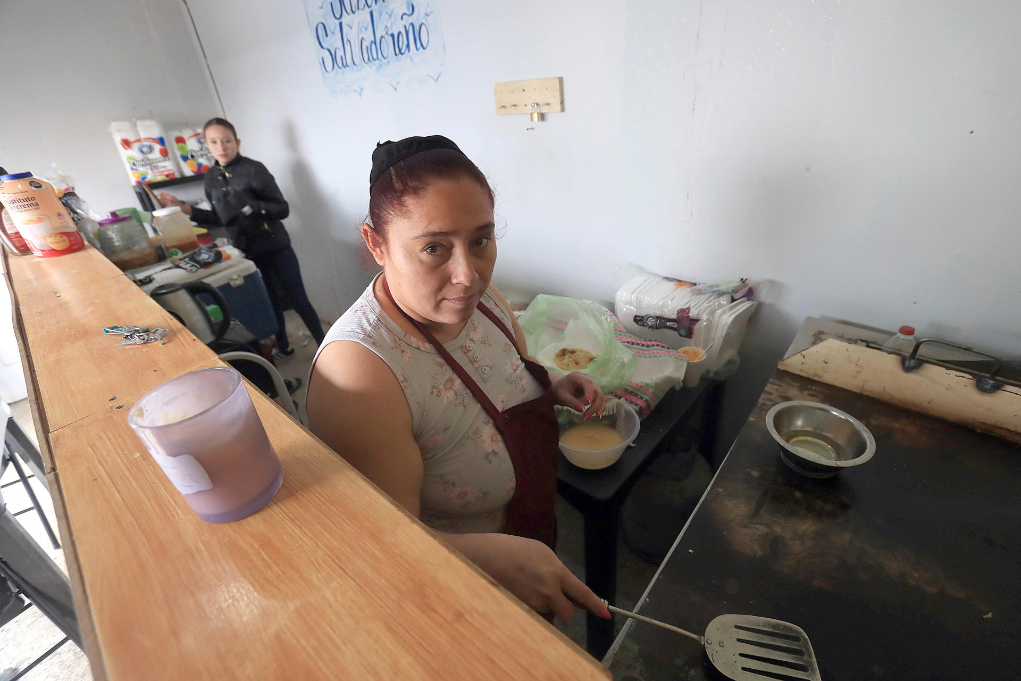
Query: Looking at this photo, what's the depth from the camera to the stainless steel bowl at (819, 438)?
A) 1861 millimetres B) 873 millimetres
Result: B)
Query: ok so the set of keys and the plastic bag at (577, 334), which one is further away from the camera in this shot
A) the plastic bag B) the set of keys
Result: A)
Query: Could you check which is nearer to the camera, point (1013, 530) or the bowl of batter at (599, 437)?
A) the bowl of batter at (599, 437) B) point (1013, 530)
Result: B)
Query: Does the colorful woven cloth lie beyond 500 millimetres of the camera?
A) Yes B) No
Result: A)
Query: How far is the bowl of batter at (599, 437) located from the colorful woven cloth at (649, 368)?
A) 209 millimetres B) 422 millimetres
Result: A)
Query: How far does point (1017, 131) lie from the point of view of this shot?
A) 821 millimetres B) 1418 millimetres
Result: A)
